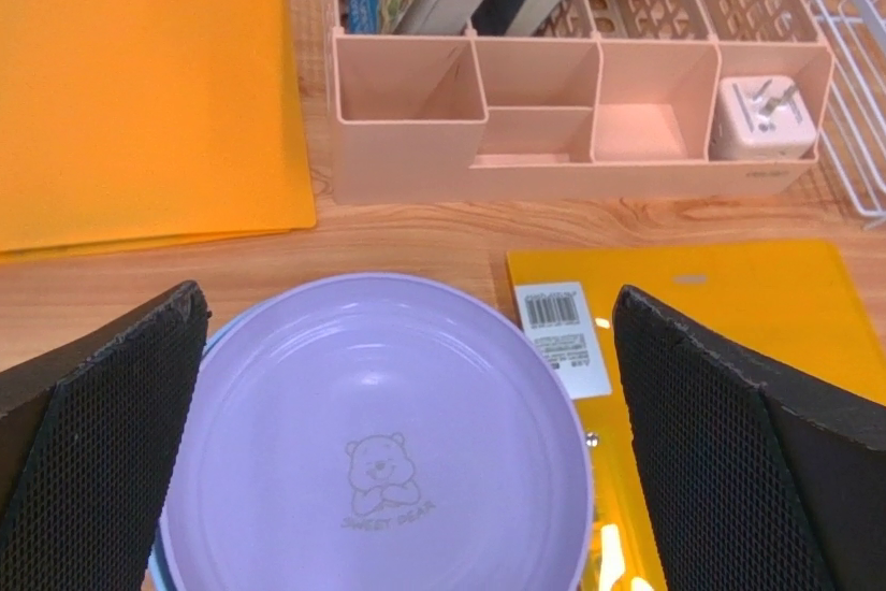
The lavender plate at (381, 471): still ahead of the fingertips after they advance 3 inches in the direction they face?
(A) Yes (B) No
(B)
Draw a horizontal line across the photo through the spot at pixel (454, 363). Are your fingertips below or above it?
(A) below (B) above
(B)
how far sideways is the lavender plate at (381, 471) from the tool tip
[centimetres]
Left: 1.6 centimetres
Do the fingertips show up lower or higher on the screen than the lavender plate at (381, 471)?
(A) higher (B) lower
(A)
